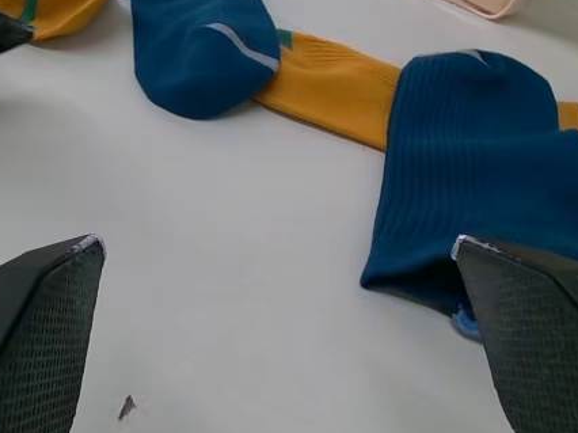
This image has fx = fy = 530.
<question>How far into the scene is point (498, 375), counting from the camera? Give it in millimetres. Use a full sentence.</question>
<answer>From where the picture was taken, point (498, 375) is about 94 mm away.</answer>
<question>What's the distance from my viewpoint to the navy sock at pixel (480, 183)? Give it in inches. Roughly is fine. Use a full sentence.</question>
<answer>Relative to the camera, the navy sock at pixel (480, 183) sits at a depth of 9 in.</answer>
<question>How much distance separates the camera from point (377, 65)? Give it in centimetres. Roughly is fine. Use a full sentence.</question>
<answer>In this image, the depth of point (377, 65) is roughly 28 cm.</answer>
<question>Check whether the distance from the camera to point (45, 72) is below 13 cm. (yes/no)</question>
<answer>No</answer>
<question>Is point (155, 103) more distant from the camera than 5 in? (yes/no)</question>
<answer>Yes</answer>
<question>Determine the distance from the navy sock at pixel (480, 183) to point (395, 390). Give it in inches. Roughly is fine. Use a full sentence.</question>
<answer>Measured in 3D, the distance from the navy sock at pixel (480, 183) to point (395, 390) is 4 in.</answer>
